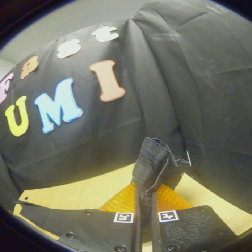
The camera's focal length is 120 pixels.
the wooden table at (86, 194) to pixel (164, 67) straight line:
999 mm.
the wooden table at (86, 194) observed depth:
480 mm.
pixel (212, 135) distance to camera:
504 mm.
